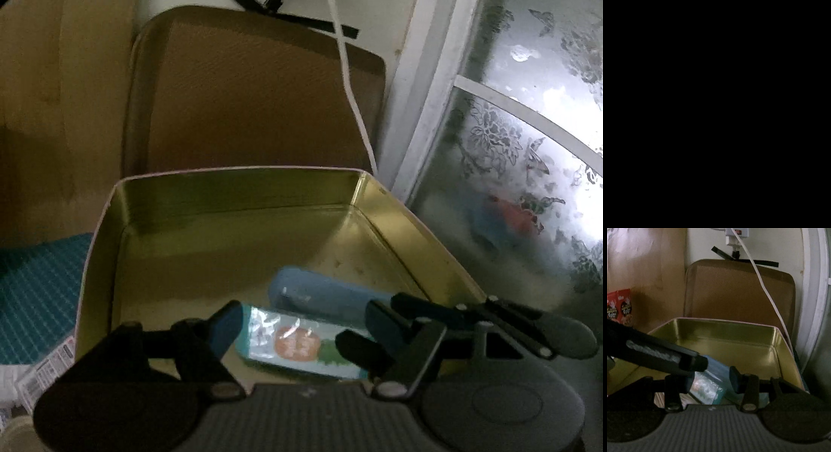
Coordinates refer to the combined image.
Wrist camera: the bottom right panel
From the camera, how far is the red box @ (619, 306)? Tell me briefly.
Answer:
About 0.344 metres.
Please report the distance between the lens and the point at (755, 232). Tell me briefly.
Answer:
Around 0.298 metres.
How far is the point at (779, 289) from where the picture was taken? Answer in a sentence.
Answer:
I'd say 0.340 metres.
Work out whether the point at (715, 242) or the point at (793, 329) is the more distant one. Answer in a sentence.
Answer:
My answer is the point at (793, 329).
